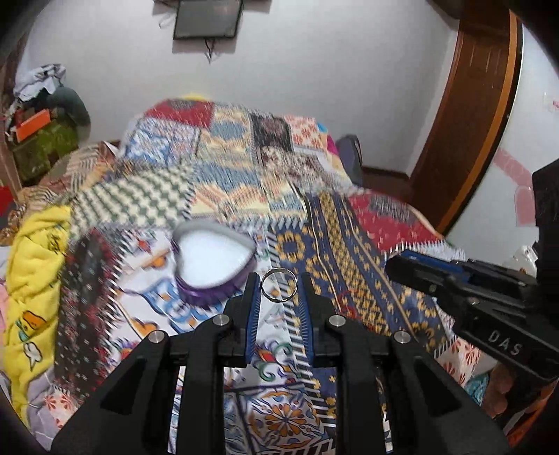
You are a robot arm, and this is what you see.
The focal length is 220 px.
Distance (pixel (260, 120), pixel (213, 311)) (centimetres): 70.5
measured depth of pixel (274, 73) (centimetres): 118.4
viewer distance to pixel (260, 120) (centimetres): 72.0
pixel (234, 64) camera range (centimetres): 108.5
